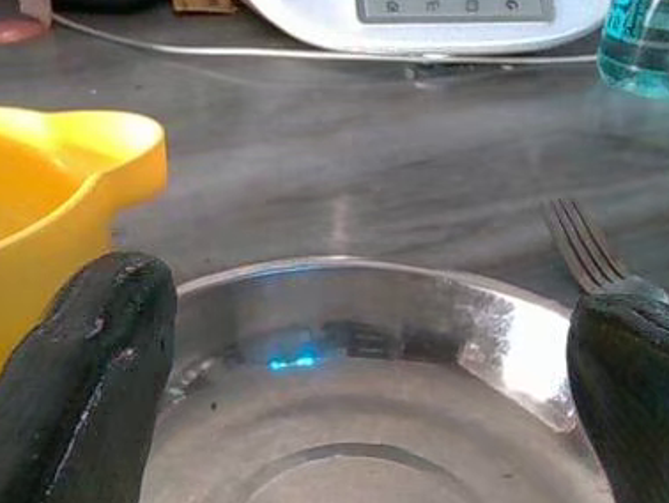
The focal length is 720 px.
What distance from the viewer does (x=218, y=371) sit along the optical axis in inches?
7.60

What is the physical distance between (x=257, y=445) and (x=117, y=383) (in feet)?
0.368

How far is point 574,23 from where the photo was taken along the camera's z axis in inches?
17.73

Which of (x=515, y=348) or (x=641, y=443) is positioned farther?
(x=515, y=348)

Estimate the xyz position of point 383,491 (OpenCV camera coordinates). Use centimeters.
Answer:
(1.2, 5.8, 17.1)

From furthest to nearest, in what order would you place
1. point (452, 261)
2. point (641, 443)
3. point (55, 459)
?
1. point (452, 261)
2. point (641, 443)
3. point (55, 459)

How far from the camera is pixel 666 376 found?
0.076 m

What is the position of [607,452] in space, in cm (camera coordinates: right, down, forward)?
(3.4, 2.5, 8.9)

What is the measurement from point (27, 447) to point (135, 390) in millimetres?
21

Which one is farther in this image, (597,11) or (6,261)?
(597,11)

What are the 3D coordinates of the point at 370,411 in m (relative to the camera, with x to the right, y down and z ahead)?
(0.009, 0.042, 0.189)

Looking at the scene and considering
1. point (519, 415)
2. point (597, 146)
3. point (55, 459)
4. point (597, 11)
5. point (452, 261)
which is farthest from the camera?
point (597, 11)

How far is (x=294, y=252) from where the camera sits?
26.8cm

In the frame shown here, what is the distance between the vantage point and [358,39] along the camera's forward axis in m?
0.426

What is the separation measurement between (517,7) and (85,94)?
26.5cm

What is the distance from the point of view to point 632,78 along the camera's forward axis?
435 mm

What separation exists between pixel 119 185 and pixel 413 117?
22.7cm

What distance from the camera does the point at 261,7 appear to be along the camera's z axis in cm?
42.3

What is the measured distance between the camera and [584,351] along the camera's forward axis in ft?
0.323

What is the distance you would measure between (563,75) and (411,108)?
12.6 centimetres

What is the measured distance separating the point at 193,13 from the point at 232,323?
0.397 m

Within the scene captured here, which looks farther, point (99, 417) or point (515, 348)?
point (515, 348)

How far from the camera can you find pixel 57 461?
6.0cm
